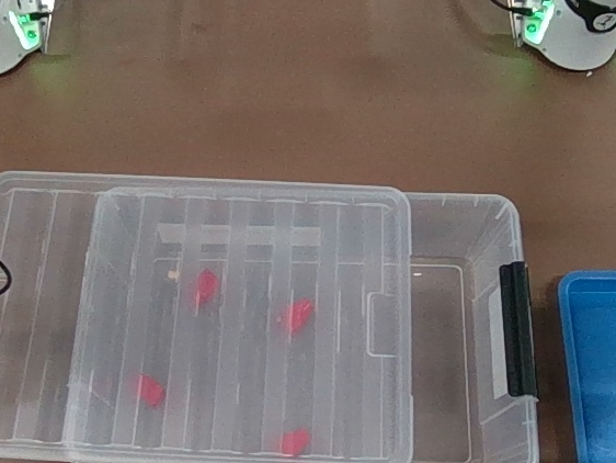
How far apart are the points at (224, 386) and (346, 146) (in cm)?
53.9
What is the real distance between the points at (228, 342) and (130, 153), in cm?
48.5
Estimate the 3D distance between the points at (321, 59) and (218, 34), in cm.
20.0
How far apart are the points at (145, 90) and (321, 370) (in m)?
0.671
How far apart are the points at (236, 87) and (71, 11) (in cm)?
36.9
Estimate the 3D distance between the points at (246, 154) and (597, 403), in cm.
70.0
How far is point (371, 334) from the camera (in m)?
0.927
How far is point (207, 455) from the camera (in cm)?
87.9
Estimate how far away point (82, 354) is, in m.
0.922
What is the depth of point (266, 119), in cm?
125.5
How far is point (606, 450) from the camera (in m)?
1.046
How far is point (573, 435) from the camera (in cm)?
104.6
